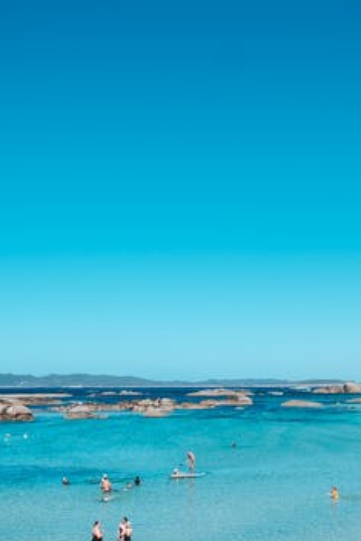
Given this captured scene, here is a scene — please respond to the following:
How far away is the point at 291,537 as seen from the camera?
28230 millimetres

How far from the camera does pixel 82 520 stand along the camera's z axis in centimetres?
3359

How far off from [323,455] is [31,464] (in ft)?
74.2

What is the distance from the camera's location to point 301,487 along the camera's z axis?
4190 centimetres

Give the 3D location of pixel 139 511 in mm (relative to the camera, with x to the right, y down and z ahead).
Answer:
(-1907, 11332, 35570)

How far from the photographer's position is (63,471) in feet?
172

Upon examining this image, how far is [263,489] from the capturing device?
4199 centimetres

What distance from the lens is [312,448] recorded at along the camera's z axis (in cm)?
6718

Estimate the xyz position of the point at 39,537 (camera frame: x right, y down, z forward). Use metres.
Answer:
(-5.53, 10.55, 30.09)

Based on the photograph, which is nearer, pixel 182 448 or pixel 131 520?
pixel 131 520

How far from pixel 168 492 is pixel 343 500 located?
10004 millimetres

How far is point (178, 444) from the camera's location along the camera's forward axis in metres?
72.4

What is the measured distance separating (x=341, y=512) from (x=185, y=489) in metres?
11.7

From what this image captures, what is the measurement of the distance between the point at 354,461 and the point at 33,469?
75.0 ft

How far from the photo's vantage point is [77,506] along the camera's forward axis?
3740 centimetres

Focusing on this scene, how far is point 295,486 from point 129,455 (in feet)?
72.7

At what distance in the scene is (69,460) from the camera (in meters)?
59.0

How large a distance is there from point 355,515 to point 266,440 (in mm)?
45415

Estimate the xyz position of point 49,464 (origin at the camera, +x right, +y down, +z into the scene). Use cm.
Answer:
(-959, 1448, 5631)
